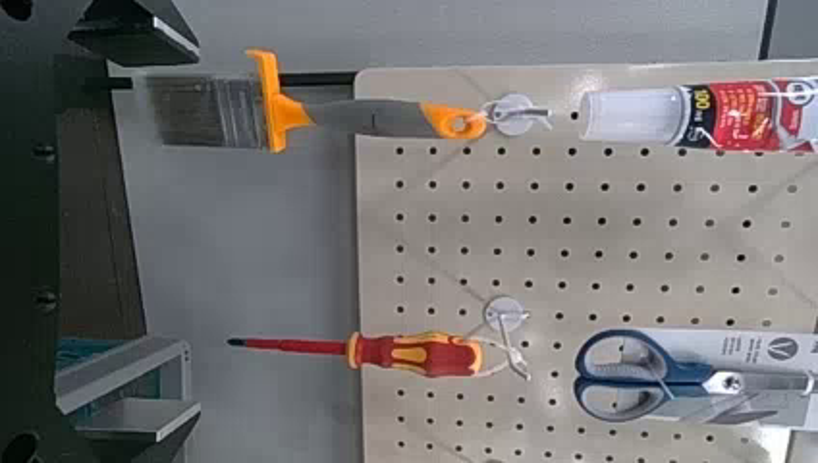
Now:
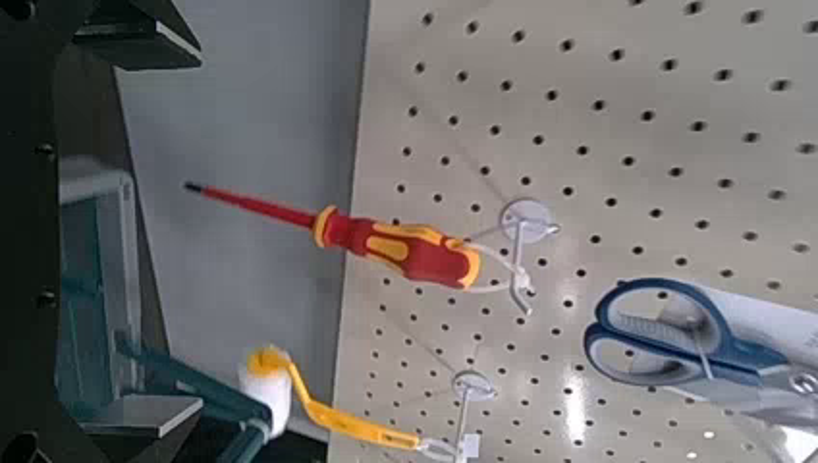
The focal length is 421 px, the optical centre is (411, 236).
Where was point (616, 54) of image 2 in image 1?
[534, 186]
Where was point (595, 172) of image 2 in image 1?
[544, 266]
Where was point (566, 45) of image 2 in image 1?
[499, 185]
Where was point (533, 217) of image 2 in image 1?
[508, 309]
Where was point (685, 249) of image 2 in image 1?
[625, 308]
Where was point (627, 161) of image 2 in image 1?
[564, 253]
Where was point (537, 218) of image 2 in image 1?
[511, 310]
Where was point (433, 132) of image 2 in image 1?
[418, 261]
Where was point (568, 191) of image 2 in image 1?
[529, 284]
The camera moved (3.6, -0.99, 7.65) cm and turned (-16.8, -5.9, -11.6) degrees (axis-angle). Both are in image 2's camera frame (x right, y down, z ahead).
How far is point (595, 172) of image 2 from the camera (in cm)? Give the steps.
Same point in image 1: (544, 266)
Lens distortion: small
With the camera's turn undone = (544, 266) rotated by (16.8, 5.9, 11.6) degrees = (599, 173)
Shift in x = 599 − 595 = 4 px, too small to triangulate
Depth by eye ≈ 27.3 cm
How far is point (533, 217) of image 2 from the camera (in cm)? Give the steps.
Same point in image 1: (508, 309)
Lens distortion: small
With the camera's turn undone = (508, 309) rotated by (16.8, 5.9, 11.6) degrees = (549, 208)
Shift in x = 549 − 533 = 16 px
Pixels from centre = 549 − 411 = 138 px
Depth = (focal length × move right − pixels from centre × move ahead) ÷ shift = (421 × 3.6 − 138 × 7.65) ÷ 16 = (1515.6 − 1055.7) ÷ 16 = 459.9 ÷ 16 = 28.7 cm
